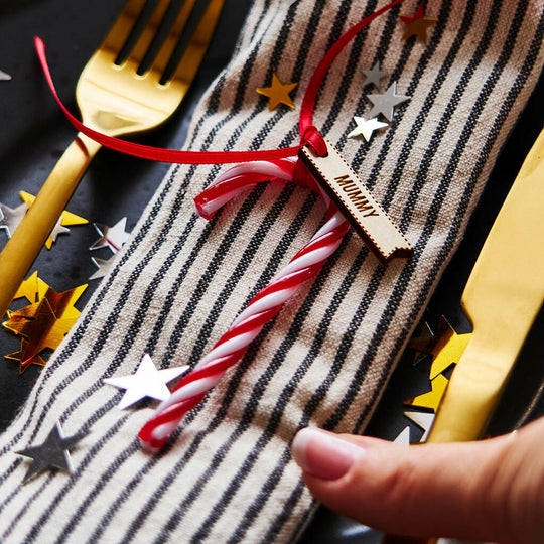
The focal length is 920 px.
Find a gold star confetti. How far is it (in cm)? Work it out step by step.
Location: (60, 224)
Opposite edges: (19, 193), (69, 229)
Span in pixels = sqrt((69 - 19)**2 + (229 - 193)**2) = 62 px
Actual span ~ 1.5 cm
Depth = focal length * actual span / span in pixels = 920 * 1.5 / 62 = 22.3 cm
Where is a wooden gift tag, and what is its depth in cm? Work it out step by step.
Location: (356, 204)
Opposite edges: (307, 146), (400, 256)
Span in pixels = sqrt((400 - 307)**2 + (256 - 146)**2) = 144 px
Actual span ~ 3.0 cm
Depth = focal length * actual span / span in pixels = 920 * 3.0 / 144 = 19.2 cm
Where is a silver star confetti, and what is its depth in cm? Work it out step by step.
Location: (145, 382)
Opposite edges: (105, 383), (187, 369)
Span in pixels = sqrt((187 - 105)**2 + (383 - 369)**2) = 83 px
Actual span ~ 1.7 cm
Depth = focal length * actual span / span in pixels = 920 * 1.7 / 83 = 18.8 cm
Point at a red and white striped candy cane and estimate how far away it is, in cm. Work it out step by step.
Location: (255, 307)
Opposite edges: (158, 448), (295, 162)
Span in pixels = sqrt((295 - 158)**2 + (448 - 162)**2) = 317 px
Actual span ~ 6.5 cm
Depth = focal length * actual span / span in pixels = 920 * 6.5 / 317 = 18.9 cm
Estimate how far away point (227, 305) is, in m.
0.195
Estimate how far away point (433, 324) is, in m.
0.207
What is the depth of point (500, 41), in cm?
21.0
